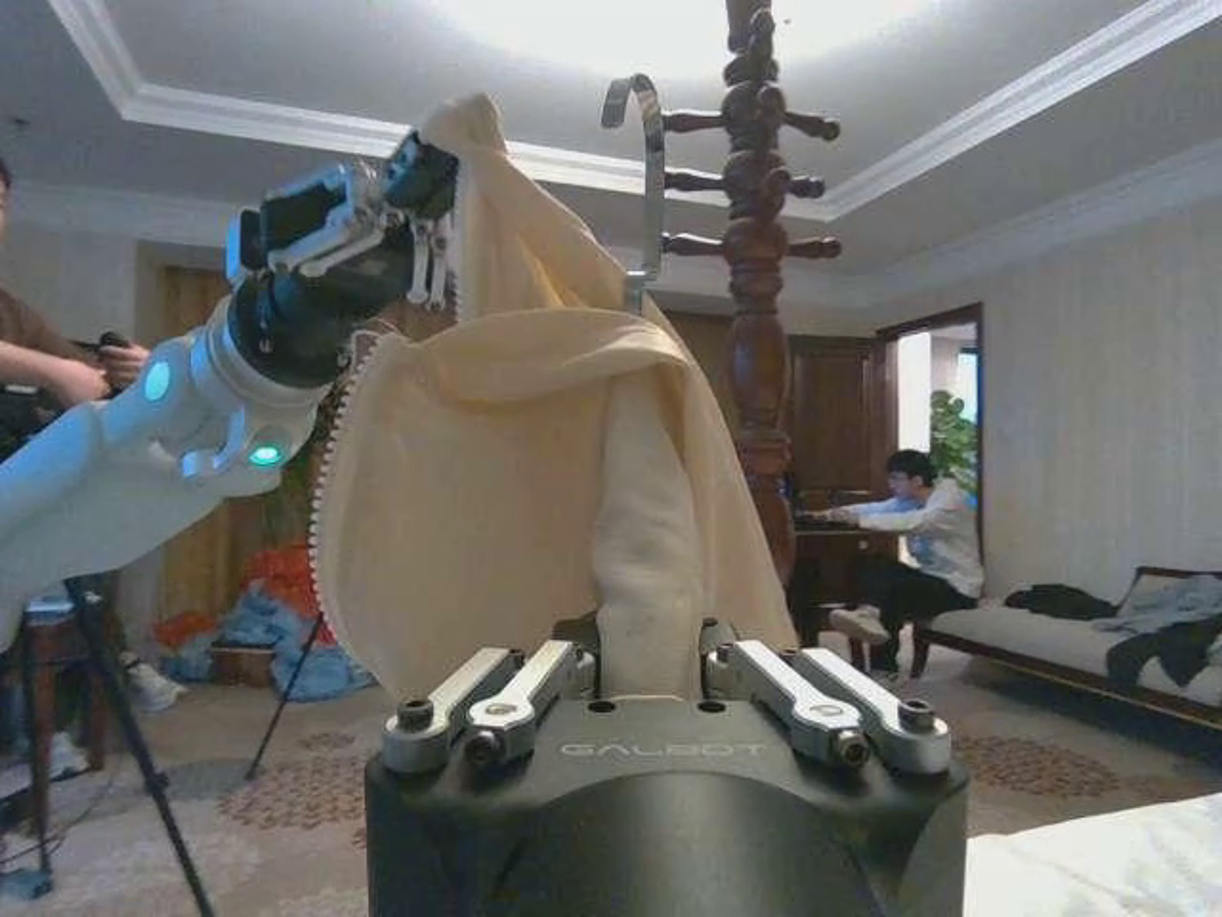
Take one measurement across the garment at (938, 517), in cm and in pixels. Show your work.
Actual size ≈ 41.3 cm
Opposite edges: (911, 555), (959, 489)
Size in pixels = √((959 - 911)² + (555 - 489)²) = 82 px
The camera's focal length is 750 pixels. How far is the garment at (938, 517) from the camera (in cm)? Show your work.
Distance from the camera = focal length · actual size / size in pixels = 750 · 41.3 / 82 = 377.7 cm
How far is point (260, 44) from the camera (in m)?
2.72
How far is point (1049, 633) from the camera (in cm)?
319.8
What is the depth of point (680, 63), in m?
2.85
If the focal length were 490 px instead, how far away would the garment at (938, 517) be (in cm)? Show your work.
Distance from the camera = focal length · actual size / size in pixels = 490 · 41.3 / 82 = 246.8 cm
